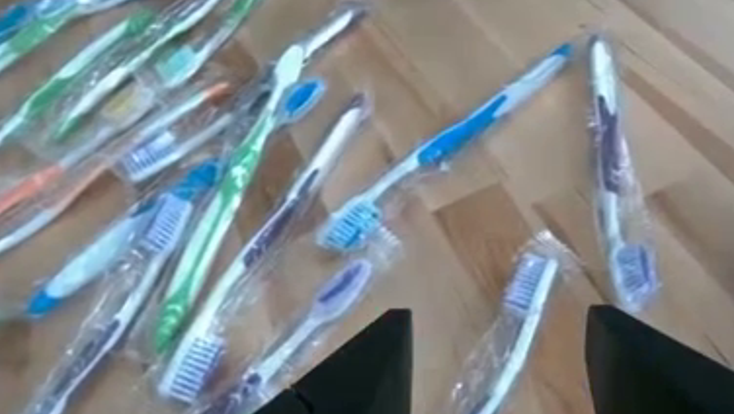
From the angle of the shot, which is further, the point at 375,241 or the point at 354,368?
the point at 375,241

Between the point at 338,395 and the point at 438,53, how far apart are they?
33.4cm

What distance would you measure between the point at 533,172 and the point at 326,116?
12.3 cm

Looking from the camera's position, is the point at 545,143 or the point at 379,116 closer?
the point at 545,143

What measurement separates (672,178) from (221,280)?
214mm

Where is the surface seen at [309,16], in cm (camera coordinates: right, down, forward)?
(-3.7, -12.7, 43.1)

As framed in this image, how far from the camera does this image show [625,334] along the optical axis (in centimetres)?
8.7

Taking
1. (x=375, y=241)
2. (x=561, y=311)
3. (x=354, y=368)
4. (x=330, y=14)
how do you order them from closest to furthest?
(x=354, y=368)
(x=561, y=311)
(x=375, y=241)
(x=330, y=14)

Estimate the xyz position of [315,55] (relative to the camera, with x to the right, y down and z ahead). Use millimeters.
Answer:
(-30, -94, 401)

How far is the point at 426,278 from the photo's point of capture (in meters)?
0.28

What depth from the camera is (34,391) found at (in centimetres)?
28.0

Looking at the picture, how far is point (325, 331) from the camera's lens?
0.874 ft

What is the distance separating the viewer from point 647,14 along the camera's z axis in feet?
1.21

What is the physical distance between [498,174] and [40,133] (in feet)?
0.89

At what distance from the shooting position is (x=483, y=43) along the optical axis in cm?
38.0

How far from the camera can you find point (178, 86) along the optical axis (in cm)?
40.5

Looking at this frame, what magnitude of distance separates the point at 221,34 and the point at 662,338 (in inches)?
15.60

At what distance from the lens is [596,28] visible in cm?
37.1

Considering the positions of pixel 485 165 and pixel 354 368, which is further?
pixel 485 165

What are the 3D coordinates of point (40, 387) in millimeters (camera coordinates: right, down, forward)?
(-135, 76, 280)

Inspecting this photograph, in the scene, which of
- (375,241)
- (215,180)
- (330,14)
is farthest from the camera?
(330,14)

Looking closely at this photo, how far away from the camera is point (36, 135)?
39.6cm
